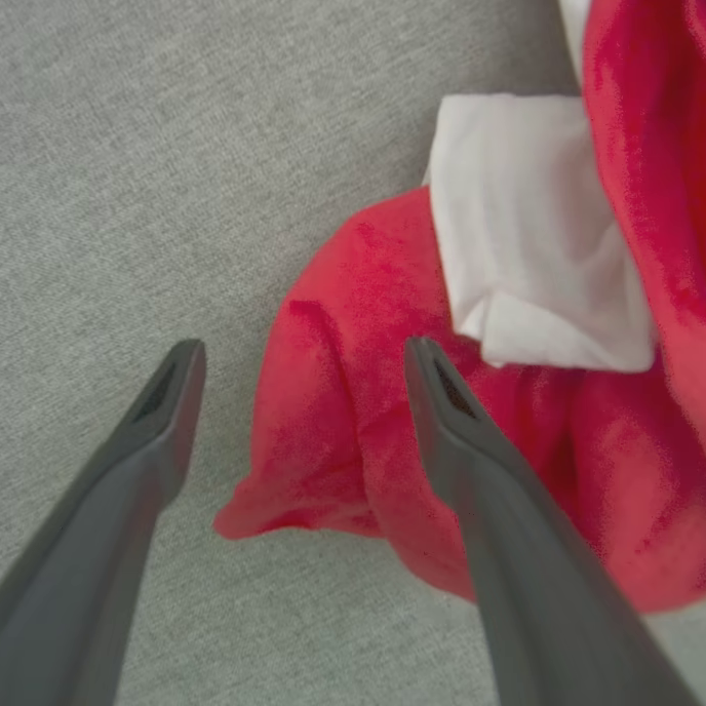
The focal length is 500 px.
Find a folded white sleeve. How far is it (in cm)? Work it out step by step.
Position in the image: (533, 244)
Endpoints: (509, 93), (560, 366)
Size in the image = sqrt((560 - 509)**2 + (366 - 93)**2) = 278 px
Physical size ~ 6.3 cm
Depth = focal length * physical size / size in the image = 500 * 6.3 / 278 = 11.3 cm
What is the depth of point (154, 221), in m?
0.143
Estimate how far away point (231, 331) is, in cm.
14.3
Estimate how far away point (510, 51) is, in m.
0.137
